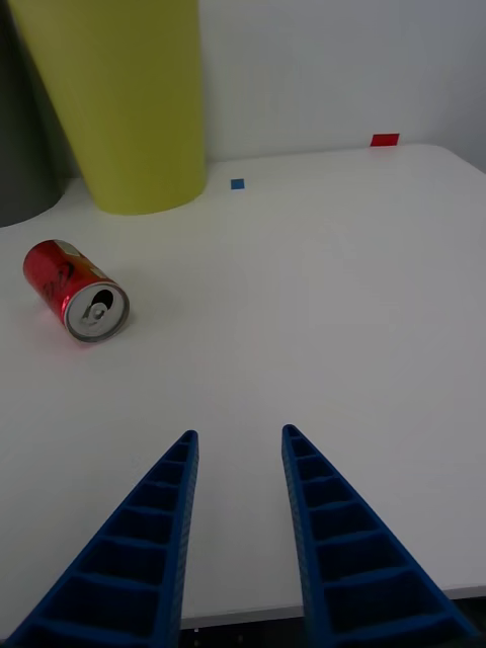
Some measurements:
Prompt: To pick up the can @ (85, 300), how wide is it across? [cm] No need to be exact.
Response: approximately 5 centimeters

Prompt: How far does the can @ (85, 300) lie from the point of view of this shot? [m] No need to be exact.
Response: approximately 0.30 meters

